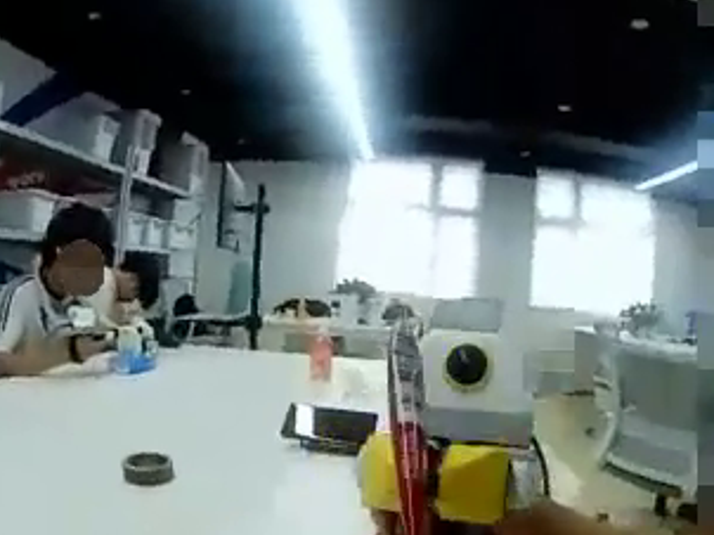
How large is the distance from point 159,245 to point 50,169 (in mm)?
1421

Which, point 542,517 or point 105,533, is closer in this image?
point 542,517

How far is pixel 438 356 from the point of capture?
264mm

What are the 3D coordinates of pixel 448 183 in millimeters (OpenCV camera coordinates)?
(904, -869, 5022)

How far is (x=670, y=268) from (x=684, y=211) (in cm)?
67.3

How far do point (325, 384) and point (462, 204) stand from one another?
12.634 ft

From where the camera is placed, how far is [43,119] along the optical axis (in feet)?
10.488

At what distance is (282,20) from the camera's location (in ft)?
9.907

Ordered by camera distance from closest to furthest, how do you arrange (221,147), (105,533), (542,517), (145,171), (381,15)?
(542,517), (105,533), (381,15), (145,171), (221,147)

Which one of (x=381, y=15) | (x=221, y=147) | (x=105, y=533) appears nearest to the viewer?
(x=105, y=533)

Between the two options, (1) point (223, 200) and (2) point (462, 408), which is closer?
(2) point (462, 408)

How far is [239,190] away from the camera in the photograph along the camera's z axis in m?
2.327

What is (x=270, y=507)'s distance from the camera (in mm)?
603

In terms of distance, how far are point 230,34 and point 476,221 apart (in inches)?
117.47

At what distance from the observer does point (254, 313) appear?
2394mm

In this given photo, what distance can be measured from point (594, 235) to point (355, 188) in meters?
2.498

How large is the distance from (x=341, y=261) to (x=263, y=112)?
168.4 cm

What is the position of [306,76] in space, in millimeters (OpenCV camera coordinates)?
(-452, -1546, 3864)

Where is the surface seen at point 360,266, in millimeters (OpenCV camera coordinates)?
(32, -13, 5034)

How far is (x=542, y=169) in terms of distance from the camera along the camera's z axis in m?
4.875

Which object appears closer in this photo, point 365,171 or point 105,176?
point 105,176

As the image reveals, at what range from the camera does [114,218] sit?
11.506ft

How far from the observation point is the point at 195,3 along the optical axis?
274.1 cm
